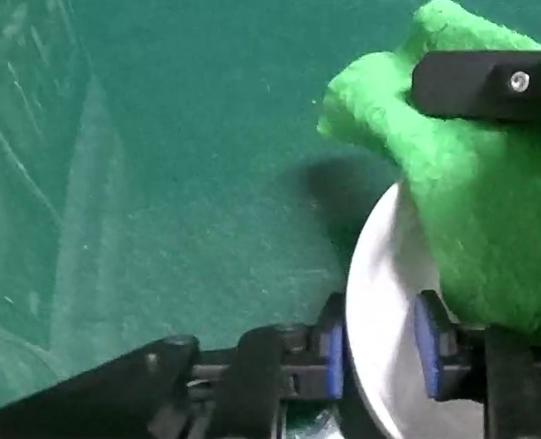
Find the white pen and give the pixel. The camera can't see the white pen from here.
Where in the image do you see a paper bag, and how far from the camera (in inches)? I don't see a paper bag.
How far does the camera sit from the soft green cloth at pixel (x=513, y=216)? Approx. 4.3 in.
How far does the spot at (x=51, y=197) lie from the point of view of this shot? Approx. 8.0 in.
